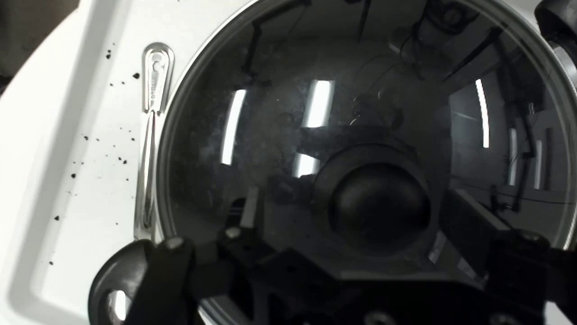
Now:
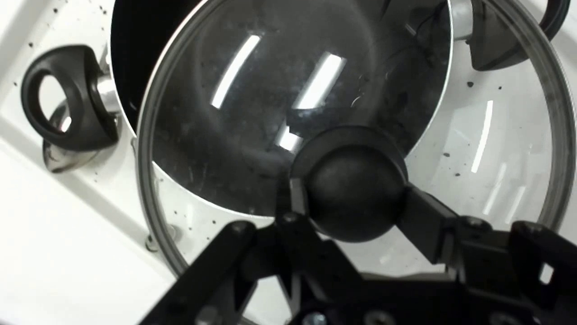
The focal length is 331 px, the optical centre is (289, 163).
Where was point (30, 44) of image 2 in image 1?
[57, 218]
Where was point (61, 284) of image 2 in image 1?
out of view
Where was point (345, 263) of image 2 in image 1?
on the gripper
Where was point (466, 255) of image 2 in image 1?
on the gripper
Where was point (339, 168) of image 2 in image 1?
moved
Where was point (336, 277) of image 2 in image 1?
on the gripper
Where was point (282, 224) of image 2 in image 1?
on the gripper
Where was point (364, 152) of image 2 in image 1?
moved
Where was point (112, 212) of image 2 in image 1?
out of view
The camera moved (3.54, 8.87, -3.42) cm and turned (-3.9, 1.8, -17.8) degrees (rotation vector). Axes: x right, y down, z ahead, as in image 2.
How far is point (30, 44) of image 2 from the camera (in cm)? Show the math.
Match in image 1: (57, 218)
Lens distortion: small
Without the rotation = (57, 218) rotated by (3.9, -1.8, 17.8) degrees = (39, 120)
Parallax in y = 120 - 44 = 76 px
Pixels from centre = 120 - 163 = -43 px
Depth = (focal length * move down - pixels from centre * move ahead) / parallax = (331 * 8.87 - (-43) * (-3.42)) / 76 = (2935.97 - 147.06) / 76 = 2788.91 / 76 = 36.7 cm
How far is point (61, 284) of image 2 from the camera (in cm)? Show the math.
Match in image 1: out of view, so can't triangulate
Estimated depth ~ 41.6 cm
